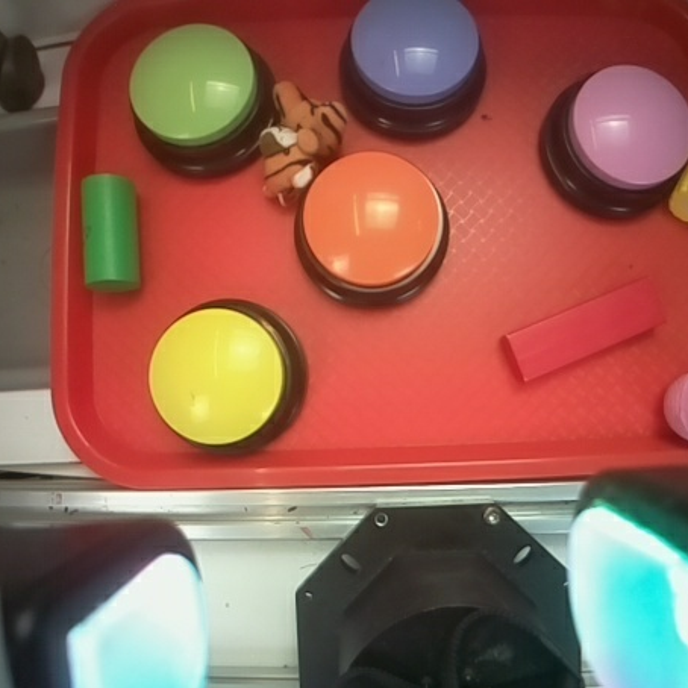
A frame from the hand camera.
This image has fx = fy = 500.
1. How far from the camera would you say the block near (585, 332) is in centimeters? Tell me briefly.
28.4 centimeters, roughly.
2. Hey, how wide's the block near (585, 332) in centimeters? Tell me briefly.
3.1 centimeters
3. How long do you think the block near (585, 332) is in centimeters? Tell me briefly.
Around 9.6 centimeters, longest side.
4. Determine the distance from the tray near (391, 446) to the block near (585, 332). I need it in centimeters. Tell me briefly.
Roughly 12.9 centimeters.
